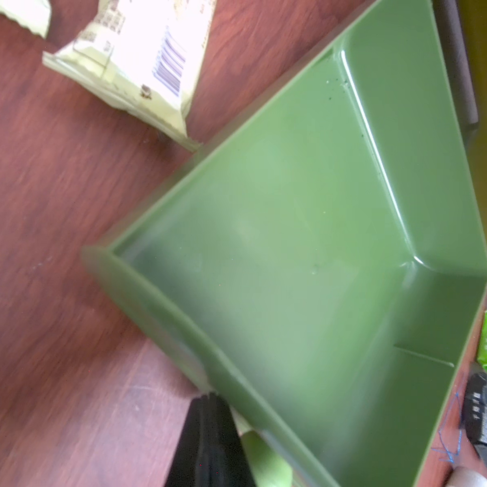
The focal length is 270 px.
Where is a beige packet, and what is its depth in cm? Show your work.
Pixel: (136, 54)
Edges: (43, 56), (198, 74)
Size in the image = sqrt((198 - 43)^2 + (74 - 56)^2) = 156 px
Physical size ≈ 5.4 cm
Depth = focal length * physical size / size in the image = 270 * 5.4 / 156 = 9.3 cm
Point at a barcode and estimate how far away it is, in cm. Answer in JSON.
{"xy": [171, 58], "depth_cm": 10.1}
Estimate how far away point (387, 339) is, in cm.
20.2
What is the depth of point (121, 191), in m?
0.109
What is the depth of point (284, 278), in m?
0.151
